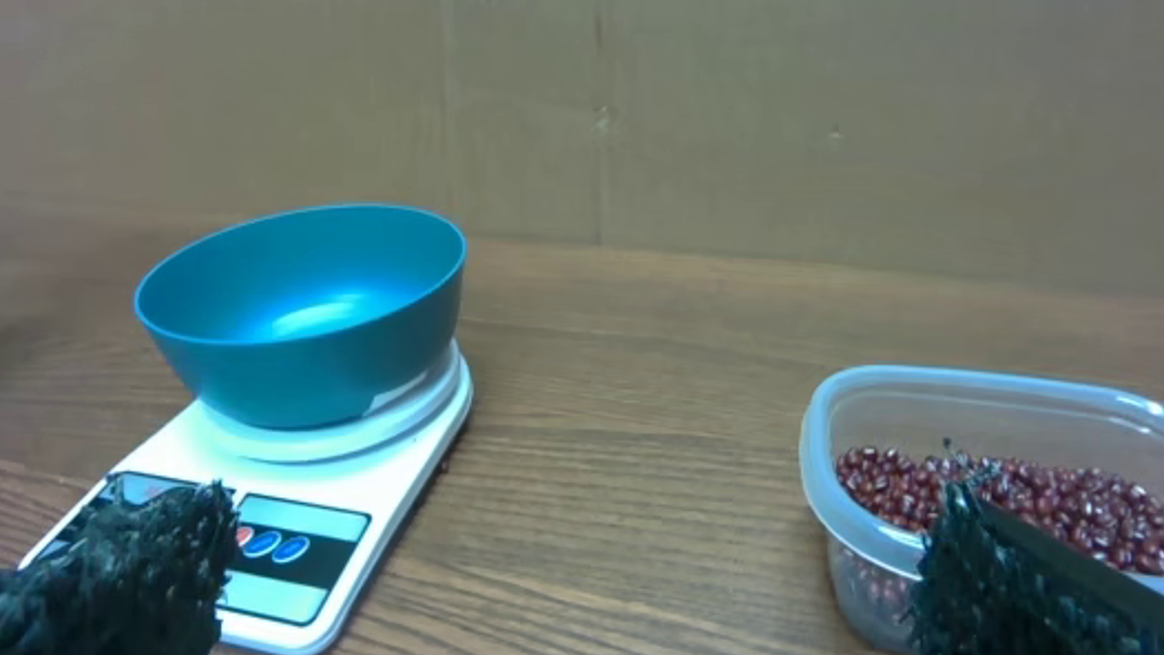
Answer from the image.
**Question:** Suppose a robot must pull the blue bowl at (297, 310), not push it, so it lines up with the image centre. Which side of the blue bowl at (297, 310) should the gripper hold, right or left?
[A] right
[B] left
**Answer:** [A]

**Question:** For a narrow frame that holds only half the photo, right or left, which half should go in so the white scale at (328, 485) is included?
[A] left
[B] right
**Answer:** [A]

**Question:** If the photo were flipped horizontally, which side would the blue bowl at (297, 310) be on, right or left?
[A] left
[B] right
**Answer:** [B]

